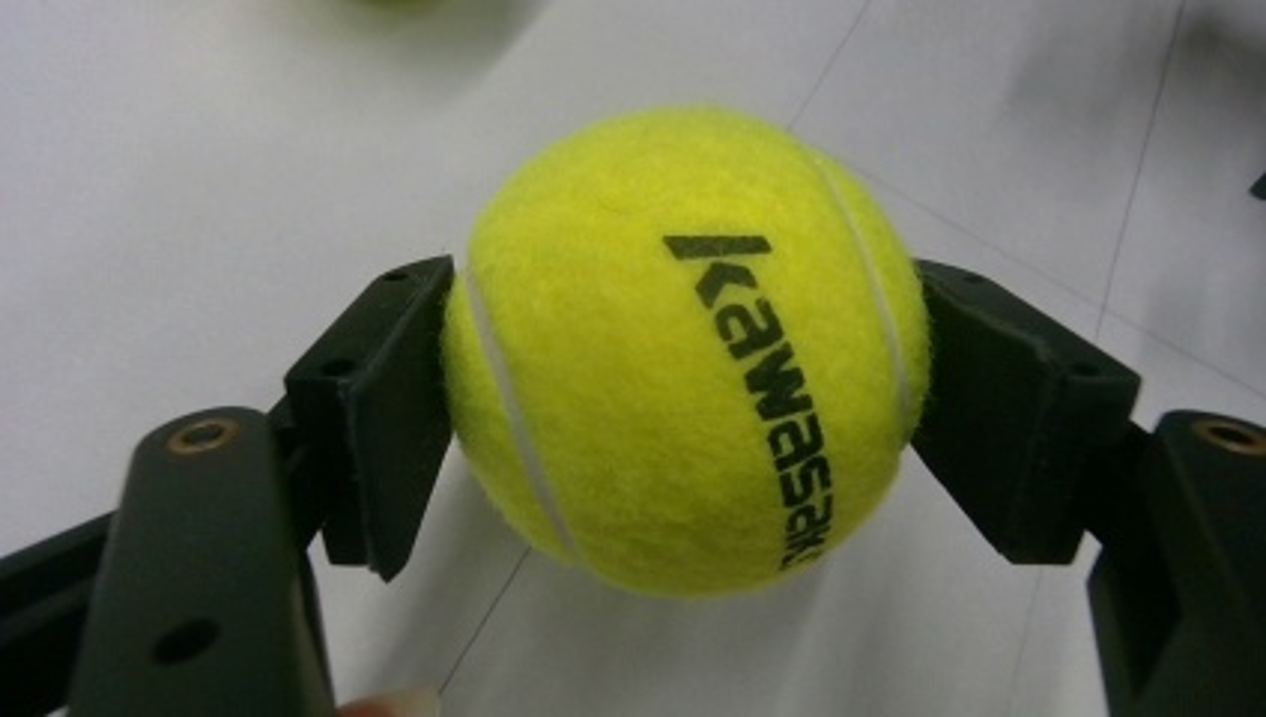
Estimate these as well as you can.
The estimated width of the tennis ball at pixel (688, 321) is 5 cm.
